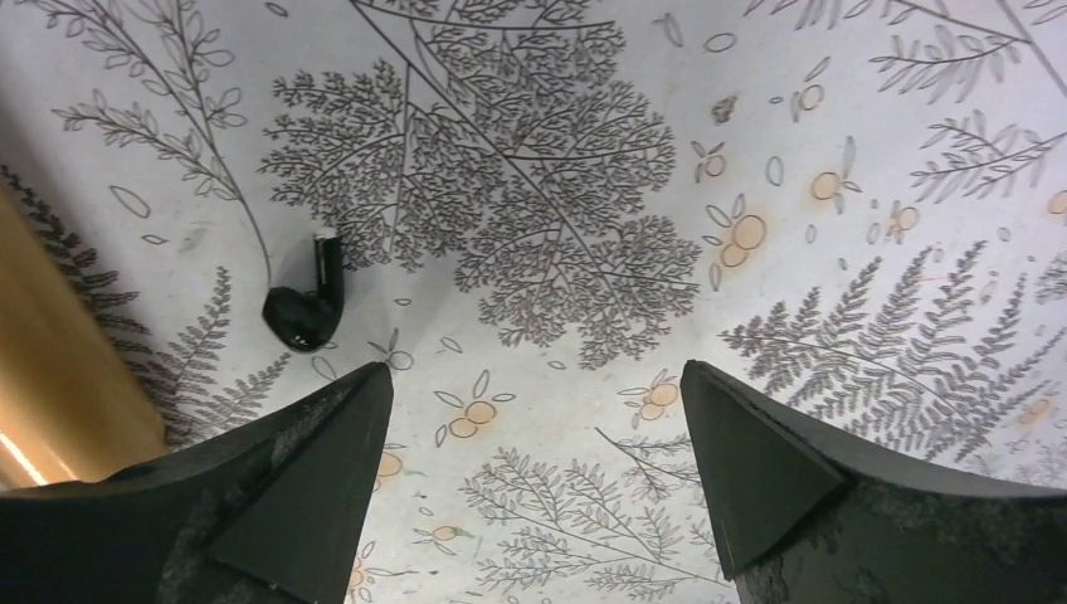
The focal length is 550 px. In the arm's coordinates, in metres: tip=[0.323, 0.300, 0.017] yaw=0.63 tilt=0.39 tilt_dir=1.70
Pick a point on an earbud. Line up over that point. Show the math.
Earbud: pixel (301, 315)
Spot straight below the gripper: (527, 348)
Gap right in the picture ≈ -0.058 m
Gap up in the picture ≈ 0.022 m
Picture right, in the arm's axes = (cos(yaw), sin(yaw)) = (cos(0.63), sin(0.63)) = (0.808, 0.589)
Picture up, in the arm's axes = (-sin(yaw), cos(yaw)) = (-0.589, 0.808)
Move = gap right · picture right + gap up · picture up = -0.058 · (0.808, 0.589) + 0.022 · (-0.589, 0.808) = (-0.060, -0.016) m
Goal = tip + move = (0.323, 0.300) + (-0.060, -0.016) = (0.263, 0.284) m
Distance to move = √((-0.060)² + (-0.016)²) = 0.062 m
Lined up before the move (within 0.02 m)? 0.062 ≥ 0.02, so no
